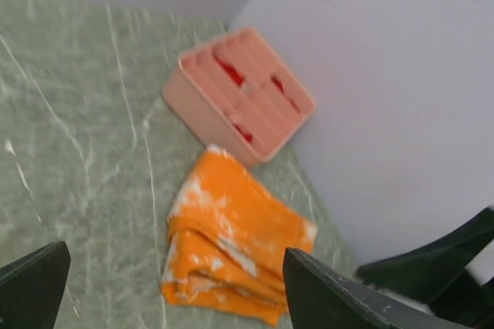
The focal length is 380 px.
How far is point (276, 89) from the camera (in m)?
0.817
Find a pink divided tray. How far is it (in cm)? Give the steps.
Pixel: (232, 90)
Edge pixels: (195, 49), (282, 145)
Span in pixels = √((282 - 195)² + (145 - 49)²) = 130 px
Real span ≈ 23.8 cm
Distance from the camera = focal length × real span / span in pixels = 380 × 23.8 / 130 = 69.6 cm
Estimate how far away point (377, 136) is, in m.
0.775
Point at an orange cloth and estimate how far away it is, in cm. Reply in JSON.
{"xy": [232, 231], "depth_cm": 61.3}
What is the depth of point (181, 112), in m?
0.696
